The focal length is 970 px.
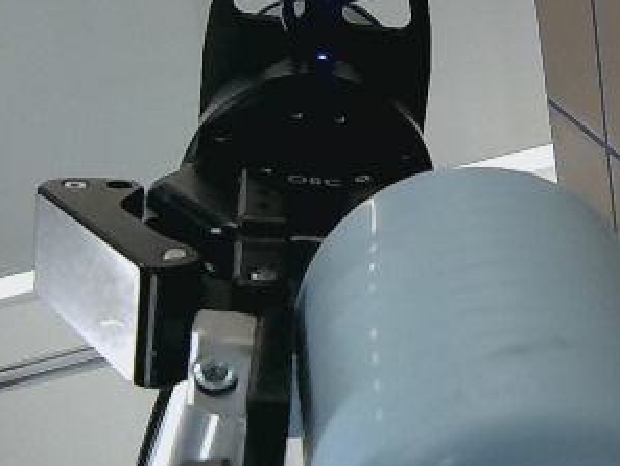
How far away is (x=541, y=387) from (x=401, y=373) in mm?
23

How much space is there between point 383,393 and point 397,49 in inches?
6.63

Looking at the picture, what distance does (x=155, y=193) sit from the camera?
0.818 ft

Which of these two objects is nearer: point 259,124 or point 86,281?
point 86,281

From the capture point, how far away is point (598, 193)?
1.305 meters

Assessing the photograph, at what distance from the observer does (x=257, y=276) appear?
0.683 ft

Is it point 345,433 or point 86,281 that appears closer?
point 345,433

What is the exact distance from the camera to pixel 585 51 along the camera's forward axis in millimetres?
1216

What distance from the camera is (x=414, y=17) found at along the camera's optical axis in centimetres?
29.2

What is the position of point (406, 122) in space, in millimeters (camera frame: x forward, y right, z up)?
(272, 27, 31)

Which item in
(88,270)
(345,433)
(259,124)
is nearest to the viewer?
(345,433)

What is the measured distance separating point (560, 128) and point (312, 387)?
130.3 centimetres

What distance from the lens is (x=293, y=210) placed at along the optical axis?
0.245 m

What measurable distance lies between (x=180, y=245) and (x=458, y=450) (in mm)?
96

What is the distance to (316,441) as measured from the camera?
0.162 meters

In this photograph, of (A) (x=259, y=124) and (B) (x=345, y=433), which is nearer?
(B) (x=345, y=433)

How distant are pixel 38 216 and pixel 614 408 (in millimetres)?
147

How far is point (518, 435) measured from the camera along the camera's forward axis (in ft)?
0.445

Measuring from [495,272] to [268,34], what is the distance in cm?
15.8

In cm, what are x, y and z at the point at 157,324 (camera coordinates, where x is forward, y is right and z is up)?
(20.2, -3.0, -1.8)

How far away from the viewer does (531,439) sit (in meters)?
0.135

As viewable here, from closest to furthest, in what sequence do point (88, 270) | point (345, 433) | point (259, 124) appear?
point (345, 433) → point (88, 270) → point (259, 124)

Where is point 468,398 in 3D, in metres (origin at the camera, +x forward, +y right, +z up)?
(0.142, 0.023, -0.024)
